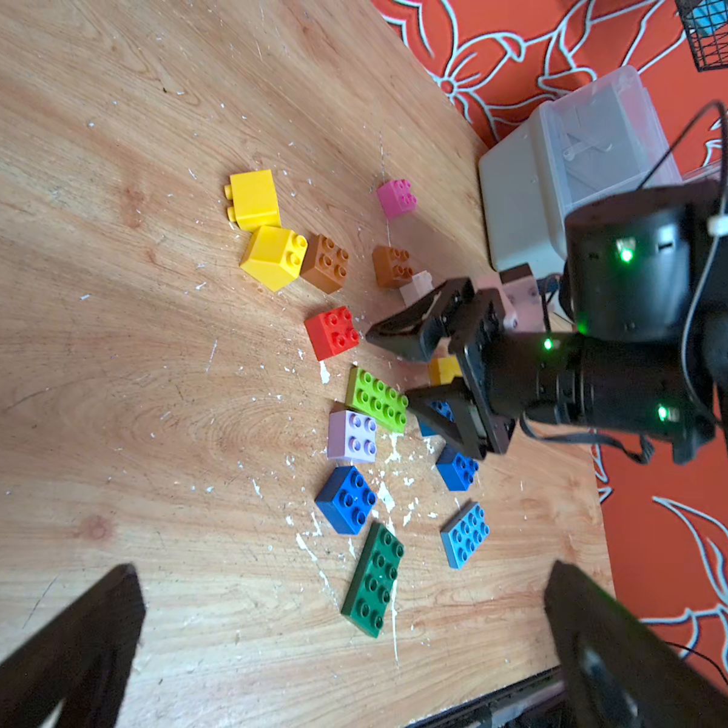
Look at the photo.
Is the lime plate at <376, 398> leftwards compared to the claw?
nope

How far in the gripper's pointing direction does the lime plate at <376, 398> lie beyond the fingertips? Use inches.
Around 8.9 in forward.

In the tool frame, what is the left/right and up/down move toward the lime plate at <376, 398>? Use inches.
Go 1.2 in right and 3.9 in down.

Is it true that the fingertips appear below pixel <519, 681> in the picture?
Nope.

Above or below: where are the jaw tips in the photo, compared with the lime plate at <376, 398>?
In the photo, the jaw tips are below the lime plate at <376, 398>.

